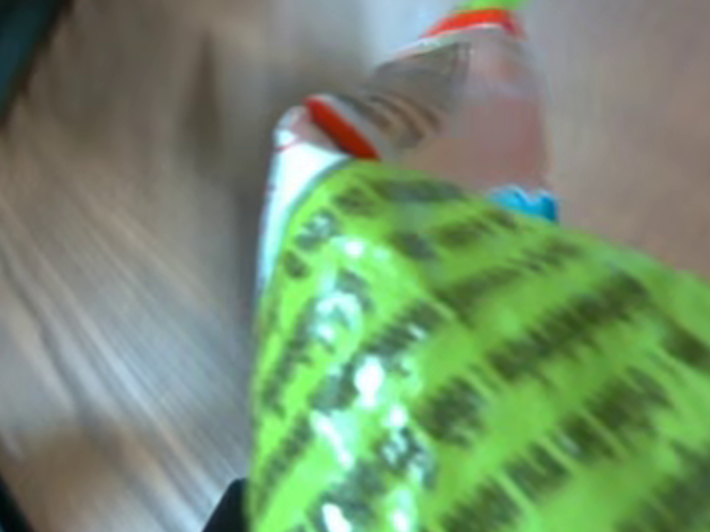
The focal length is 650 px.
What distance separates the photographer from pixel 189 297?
1.316ft

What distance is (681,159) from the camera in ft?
0.963

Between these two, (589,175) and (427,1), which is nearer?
(589,175)

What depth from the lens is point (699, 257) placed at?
0.931ft

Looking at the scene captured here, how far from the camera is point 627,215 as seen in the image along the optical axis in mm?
299

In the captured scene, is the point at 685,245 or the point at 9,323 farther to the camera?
the point at 9,323

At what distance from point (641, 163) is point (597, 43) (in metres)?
0.063

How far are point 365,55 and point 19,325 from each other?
0.326m

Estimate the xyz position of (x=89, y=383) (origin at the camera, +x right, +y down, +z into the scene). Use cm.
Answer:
(-18.3, 8.1, 42.9)

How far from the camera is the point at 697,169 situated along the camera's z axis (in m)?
0.290

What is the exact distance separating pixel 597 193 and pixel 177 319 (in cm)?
25.1

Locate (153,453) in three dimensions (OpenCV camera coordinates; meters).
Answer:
(-0.127, 0.117, 0.394)

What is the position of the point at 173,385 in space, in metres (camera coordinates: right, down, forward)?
(-0.114, 0.074, 0.395)

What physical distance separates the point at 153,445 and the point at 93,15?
33.5 centimetres

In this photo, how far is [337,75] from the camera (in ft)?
1.248

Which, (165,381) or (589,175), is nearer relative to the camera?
(589,175)

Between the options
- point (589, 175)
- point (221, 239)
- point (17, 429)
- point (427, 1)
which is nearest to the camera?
point (589, 175)

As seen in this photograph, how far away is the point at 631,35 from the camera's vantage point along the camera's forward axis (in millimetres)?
312

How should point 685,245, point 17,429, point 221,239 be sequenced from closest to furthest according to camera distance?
point 685,245, point 221,239, point 17,429

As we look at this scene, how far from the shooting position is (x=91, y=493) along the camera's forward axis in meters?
0.412

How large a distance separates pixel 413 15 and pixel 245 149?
125 millimetres

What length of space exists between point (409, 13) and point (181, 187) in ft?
0.583

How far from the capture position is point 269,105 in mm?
398
